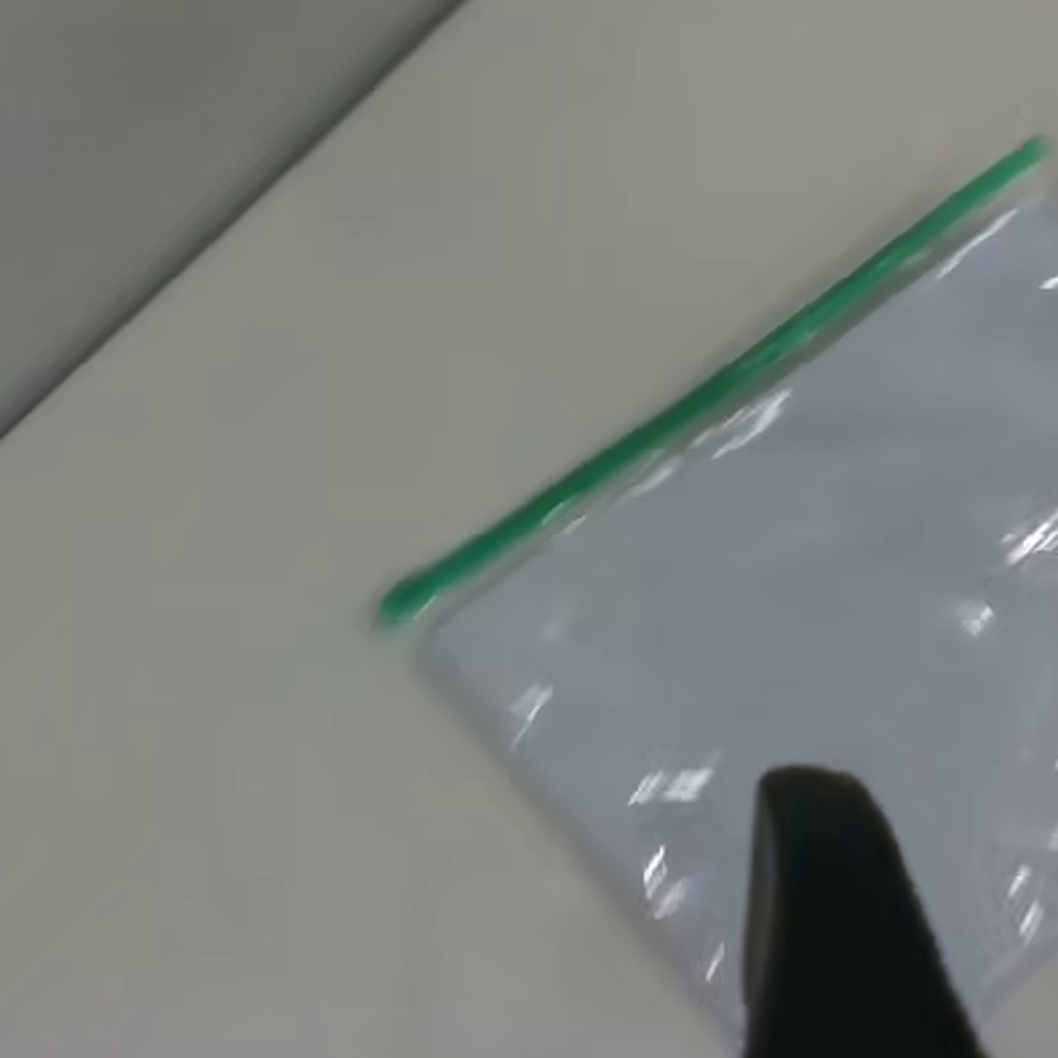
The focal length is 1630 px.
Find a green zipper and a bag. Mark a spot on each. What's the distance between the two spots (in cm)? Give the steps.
Green zipper: at (709, 396), depth ≈ 59.2 cm
Bag: at (896, 626), depth ≈ 60.2 cm
Difference across the image ≈ 10.9 cm
Depth difference = 60.2 - 59.2 = 1.0 cm
Total distance = sqrt(difference across the image^2 + depth difference^2) = sqrt(10.9^2 + 1.0^2) = 10.9 cm
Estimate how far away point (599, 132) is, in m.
0.61
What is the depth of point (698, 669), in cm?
59.8
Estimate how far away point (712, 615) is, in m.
0.61
